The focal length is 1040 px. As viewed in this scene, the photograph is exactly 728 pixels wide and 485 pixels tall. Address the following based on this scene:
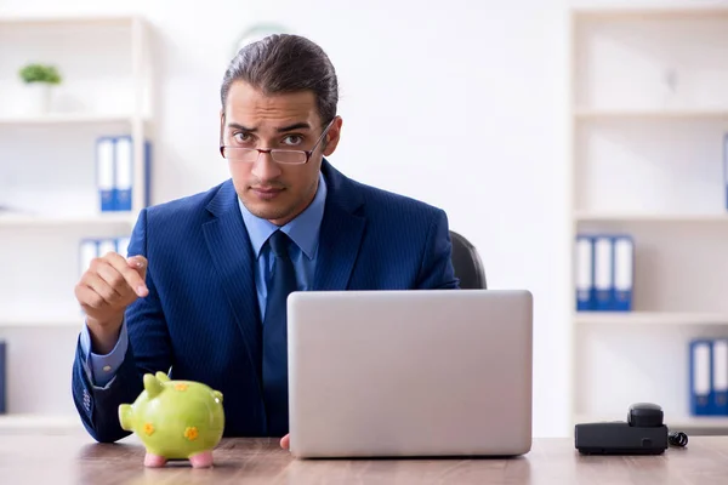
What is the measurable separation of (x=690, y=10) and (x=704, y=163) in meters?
0.59

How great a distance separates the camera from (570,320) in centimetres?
385

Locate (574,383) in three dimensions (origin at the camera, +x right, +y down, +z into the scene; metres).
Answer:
(0.80, 0.53, 3.93)

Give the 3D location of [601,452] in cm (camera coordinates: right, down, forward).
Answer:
(34, 30, 148)

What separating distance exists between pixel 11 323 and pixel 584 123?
7.69ft

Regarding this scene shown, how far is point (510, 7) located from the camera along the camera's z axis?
407cm

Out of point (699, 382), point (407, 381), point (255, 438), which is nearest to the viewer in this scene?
point (407, 381)

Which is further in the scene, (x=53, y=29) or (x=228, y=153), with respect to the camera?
(x=53, y=29)

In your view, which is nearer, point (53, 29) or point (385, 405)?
point (385, 405)

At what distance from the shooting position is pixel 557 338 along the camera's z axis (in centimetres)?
404

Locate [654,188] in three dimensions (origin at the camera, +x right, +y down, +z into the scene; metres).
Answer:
(1.14, -0.21, 4.07)

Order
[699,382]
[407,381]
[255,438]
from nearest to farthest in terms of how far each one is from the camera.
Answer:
[407,381] → [255,438] → [699,382]

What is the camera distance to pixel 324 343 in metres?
1.38

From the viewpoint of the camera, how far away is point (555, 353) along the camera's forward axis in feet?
13.3

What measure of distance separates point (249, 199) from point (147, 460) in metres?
0.61

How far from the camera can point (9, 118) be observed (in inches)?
157

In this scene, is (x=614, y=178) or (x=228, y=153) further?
(x=614, y=178)

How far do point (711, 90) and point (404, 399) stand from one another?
3073mm

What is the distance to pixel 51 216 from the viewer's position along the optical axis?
13.6 ft

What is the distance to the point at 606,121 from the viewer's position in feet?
13.4

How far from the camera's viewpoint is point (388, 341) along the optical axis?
4.55ft

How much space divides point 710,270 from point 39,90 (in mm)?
2718

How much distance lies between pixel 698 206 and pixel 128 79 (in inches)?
91.3
